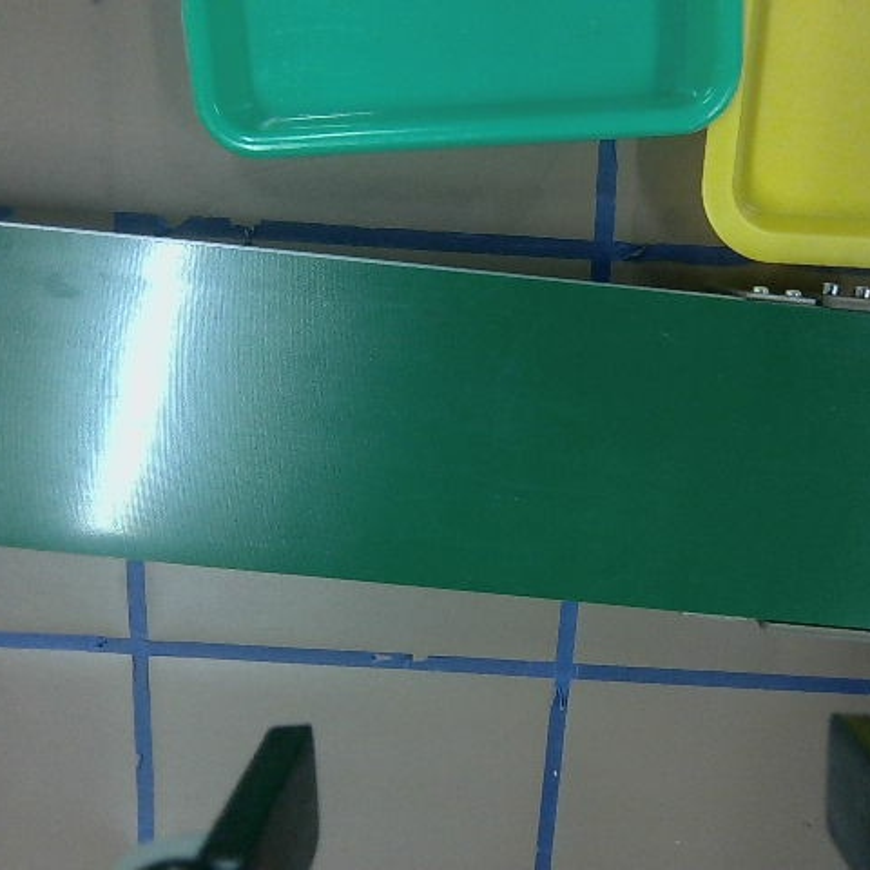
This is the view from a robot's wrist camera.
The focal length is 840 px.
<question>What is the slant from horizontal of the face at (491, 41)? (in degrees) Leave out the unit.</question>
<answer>1</answer>
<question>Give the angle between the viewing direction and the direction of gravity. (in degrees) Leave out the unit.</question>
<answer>15</answer>
